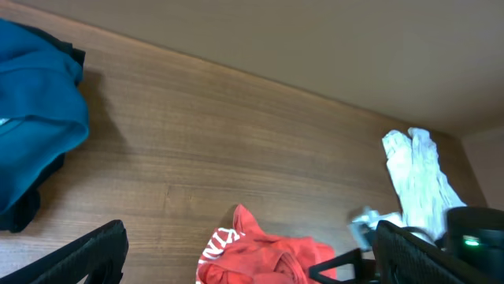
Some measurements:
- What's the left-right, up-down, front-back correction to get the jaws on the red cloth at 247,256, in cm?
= 0.7 left, 23.9 down, 18.9 forward
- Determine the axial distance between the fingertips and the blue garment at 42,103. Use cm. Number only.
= 19.7
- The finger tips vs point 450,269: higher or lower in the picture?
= higher
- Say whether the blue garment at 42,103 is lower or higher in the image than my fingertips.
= higher
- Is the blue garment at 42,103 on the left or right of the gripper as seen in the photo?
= left
